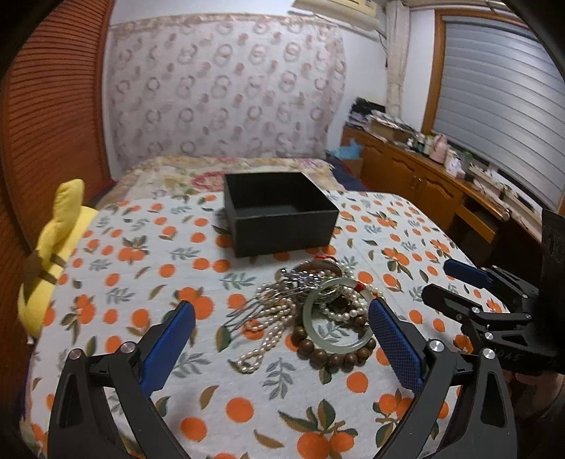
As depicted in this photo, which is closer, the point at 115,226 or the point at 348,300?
the point at 348,300

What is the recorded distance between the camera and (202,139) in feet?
5.882

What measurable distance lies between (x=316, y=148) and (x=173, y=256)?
2.187 metres

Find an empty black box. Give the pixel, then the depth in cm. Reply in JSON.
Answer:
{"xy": [282, 226], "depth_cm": 24.3}

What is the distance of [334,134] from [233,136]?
1.062 meters

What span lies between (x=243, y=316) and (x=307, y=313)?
0.196 ft

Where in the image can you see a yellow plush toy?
(53, 254)

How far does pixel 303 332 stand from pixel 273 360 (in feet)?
0.117

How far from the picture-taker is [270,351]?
6.67 inches

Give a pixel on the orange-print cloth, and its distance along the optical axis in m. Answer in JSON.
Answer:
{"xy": [176, 268], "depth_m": 0.228}

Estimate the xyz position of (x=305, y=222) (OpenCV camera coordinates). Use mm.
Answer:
(27, -21, 250)

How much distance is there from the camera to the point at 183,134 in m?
1.701

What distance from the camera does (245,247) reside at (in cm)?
24.6

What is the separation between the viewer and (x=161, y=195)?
87.5cm

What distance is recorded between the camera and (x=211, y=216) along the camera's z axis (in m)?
0.315

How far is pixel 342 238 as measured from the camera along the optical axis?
1.024ft

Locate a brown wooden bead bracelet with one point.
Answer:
(328, 357)

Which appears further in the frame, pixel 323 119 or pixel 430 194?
pixel 323 119

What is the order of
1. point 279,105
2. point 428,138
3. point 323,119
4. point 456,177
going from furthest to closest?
point 323,119, point 279,105, point 428,138, point 456,177

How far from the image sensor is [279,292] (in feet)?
0.707

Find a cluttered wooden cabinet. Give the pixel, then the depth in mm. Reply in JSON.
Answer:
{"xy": [423, 184], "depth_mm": 1252}

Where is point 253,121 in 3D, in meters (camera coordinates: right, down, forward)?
(-0.278, -1.123, 1.830)
